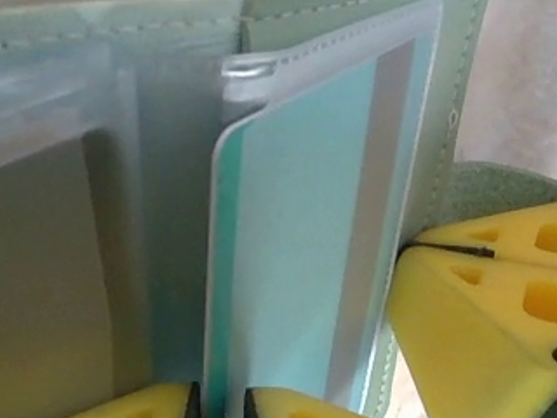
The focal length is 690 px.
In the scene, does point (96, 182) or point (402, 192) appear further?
point (402, 192)

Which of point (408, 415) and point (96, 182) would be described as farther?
point (408, 415)

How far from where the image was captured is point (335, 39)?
88 mm

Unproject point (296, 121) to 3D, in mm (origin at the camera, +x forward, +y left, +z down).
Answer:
(88, -2, -11)

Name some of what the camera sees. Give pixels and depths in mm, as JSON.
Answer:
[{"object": "teal card", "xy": [307, 215], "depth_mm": 98}]

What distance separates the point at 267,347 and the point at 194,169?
0.03 meters

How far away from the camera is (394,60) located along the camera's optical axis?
10.2 centimetres

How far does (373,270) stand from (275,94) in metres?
0.05

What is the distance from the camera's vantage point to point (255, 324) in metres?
0.10

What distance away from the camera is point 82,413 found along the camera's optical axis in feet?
0.26

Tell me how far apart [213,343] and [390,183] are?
1.78 inches

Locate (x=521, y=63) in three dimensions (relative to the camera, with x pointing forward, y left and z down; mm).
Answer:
(152, -52, -32)

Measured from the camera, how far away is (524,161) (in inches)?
6.93

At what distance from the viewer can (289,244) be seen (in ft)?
0.32

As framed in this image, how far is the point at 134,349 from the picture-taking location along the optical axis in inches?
3.59

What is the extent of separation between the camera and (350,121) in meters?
0.10

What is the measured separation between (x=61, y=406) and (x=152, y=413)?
0.01 metres
